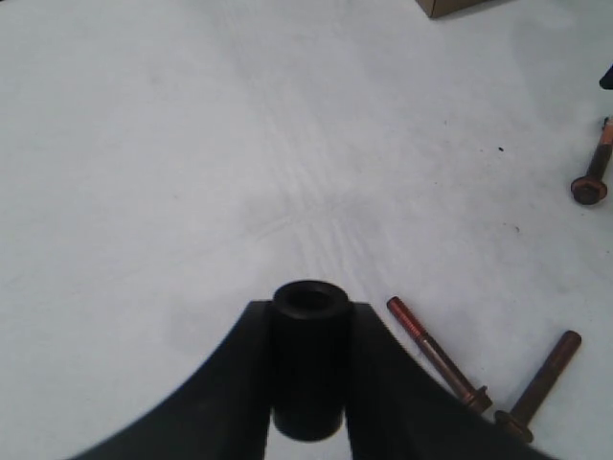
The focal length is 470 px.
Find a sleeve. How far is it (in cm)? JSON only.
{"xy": [308, 384], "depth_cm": 10.5}
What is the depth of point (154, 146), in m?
0.34
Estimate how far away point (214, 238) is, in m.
0.31
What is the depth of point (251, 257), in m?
0.30
